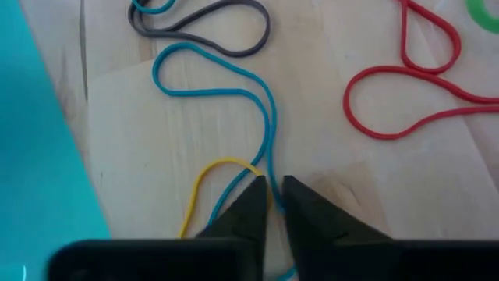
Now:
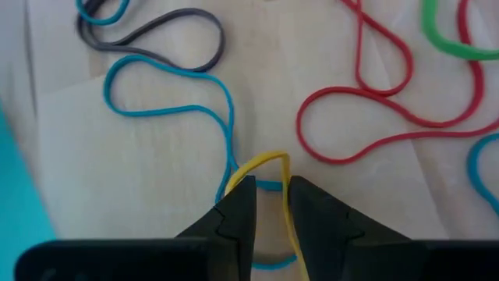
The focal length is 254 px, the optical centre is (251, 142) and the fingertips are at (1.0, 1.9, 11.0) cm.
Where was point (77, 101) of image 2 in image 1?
[126, 82]
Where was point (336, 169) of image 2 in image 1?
[386, 144]
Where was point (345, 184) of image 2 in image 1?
[395, 159]
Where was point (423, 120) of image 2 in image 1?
[474, 97]
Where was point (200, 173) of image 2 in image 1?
[245, 151]
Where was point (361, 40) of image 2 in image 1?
[406, 22]
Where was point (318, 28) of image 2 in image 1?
[362, 13]
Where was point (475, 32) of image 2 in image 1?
out of view
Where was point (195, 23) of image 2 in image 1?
[242, 11]
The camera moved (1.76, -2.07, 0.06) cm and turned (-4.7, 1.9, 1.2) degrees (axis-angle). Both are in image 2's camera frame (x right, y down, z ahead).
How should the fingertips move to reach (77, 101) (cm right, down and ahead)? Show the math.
Same point in image 1: (126, 82)
Lens distortion: small
Without the rotation = (126, 82) rotated by (4.7, -1.9, -1.2) degrees = (111, 61)
Parallax in y = 61 − 101 = -40 px
Pixels from centre = 61 − 142 = -81 px
Depth = (focal length × move down − pixels from centre × move ahead) ÷ parallax = (254 × (-2.07) − (-81) × 0.06) ÷ (-40) = (-525.78 − (-4.86)) ÷ (-40) = -520.92 ÷ (-40) = 13.0 cm
Right of the camera = (x − centre x) × depth ÷ focal length = (77 − 251) × 13.0 ÷ 254 = -8.9 cm
Down from the camera = (y − centre y) × depth ÷ focal length = (101 − 142) × 13.0 ÷ 254 = -2.1 cm
Offset = (right, down, depth) − fingertips = (-8.9, -2.1, 13.0) − (1.0, 1.9, 11.0) = (-9.9, -4.0, 2.0) cm
Between the fingers? no
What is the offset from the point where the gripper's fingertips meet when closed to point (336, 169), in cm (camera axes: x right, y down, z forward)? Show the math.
Same point in image 1: (386, 144)
Lens distortion: small
Without the rotation = (386, 144) rotated by (4.7, -1.9, -1.2) degrees = (376, 121)
Parallax in y = 121 − 169 = -48 px
Pixels from centre = 121 − 142 = -21 px
Depth = (focal length × move down − pixels from centre × move ahead) ÷ parallax = (254 × (-2.07) − (-21) × 0.06) ÷ (-48) = (-525.78 − (-1.26)) ÷ (-48) = -524.52 ÷ (-48) = 10.9 cm
Right of the camera = (x − centre x) × depth ÷ focal length = (336 − 251) × 10.9 ÷ 254 = 3.6 cm
Down from the camera = (y − centre y) × depth ÷ focal length = (169 − 142) × 10.9 ÷ 254 = 1.2 cm
Offset = (right, down, depth) − fingertips = (3.6, 1.2, 10.9) − (1.0, 1.9, 11.0) = (2.6, -0.7, -0.1) cm
Between the fingers? maybe
